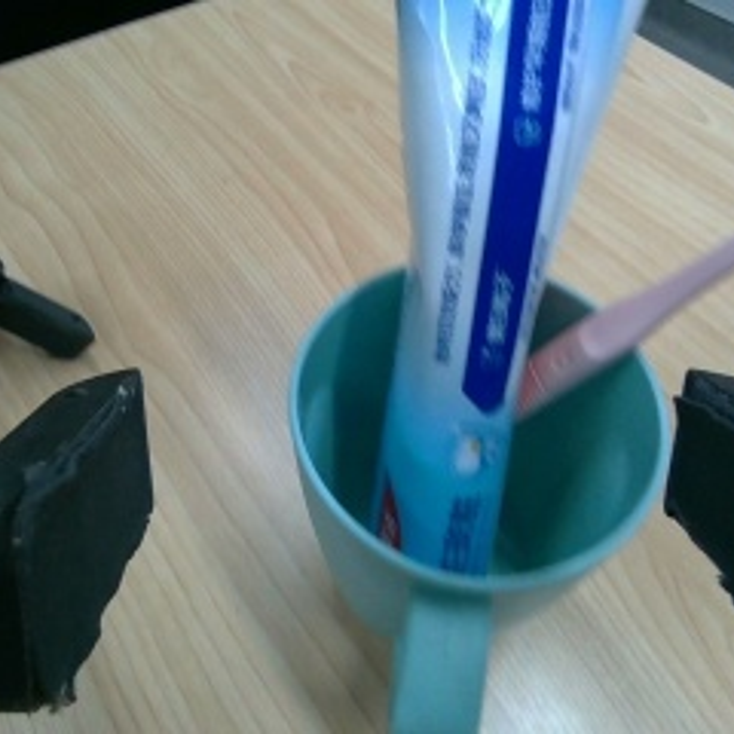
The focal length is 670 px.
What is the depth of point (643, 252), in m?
0.320
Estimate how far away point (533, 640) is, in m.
0.218
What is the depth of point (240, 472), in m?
0.254
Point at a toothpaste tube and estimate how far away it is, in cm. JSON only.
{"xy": [512, 62], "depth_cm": 12.7}
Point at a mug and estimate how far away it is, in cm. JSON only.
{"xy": [588, 460], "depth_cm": 18.6}
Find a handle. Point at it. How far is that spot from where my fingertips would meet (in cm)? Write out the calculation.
Where the fingertips would meet: at (403, 405), depth ≈ 11.2 cm
Handle: at (444, 643), depth ≈ 13.3 cm
Forward = object depth - fingertip depth = 13.3 - 11.2 = 2.1 cm
Right of the fingertips ≈ 1.0 cm
Down from the fingertips ≈ 4.9 cm
Straight-line distance = sqrt(forward^2 + right^2 + down^2) = sqrt(2.1^2 + 1.0^2 + 4.9^2) = 5.4 cm
